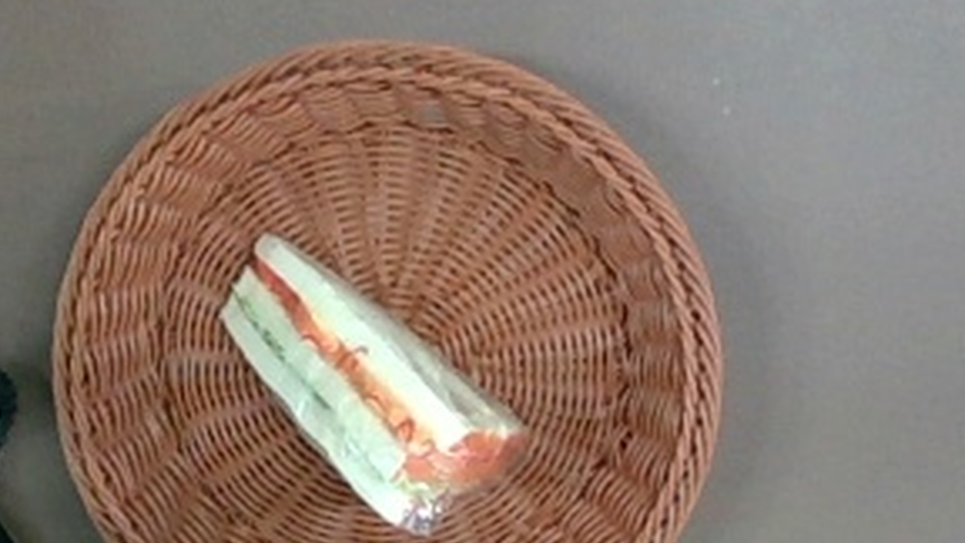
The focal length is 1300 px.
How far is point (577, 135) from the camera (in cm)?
54.2
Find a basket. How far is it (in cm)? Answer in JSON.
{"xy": [450, 179], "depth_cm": 58.9}
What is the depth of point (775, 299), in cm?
61.0
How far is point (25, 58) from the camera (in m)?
0.602
